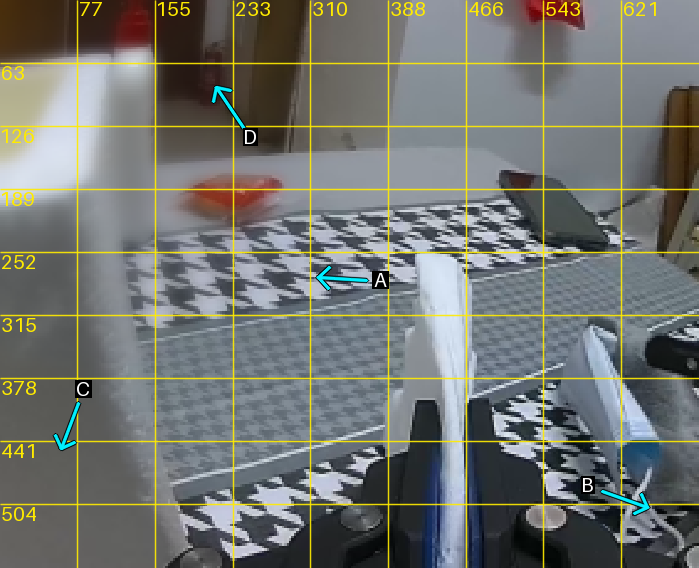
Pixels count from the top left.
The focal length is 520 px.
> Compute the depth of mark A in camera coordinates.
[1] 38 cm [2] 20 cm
1
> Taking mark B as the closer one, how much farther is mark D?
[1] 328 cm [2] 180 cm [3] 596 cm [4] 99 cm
1
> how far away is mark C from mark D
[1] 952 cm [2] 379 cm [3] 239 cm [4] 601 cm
2
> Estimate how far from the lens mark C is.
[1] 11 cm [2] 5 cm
1
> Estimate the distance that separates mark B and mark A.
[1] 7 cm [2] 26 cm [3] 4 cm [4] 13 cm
2
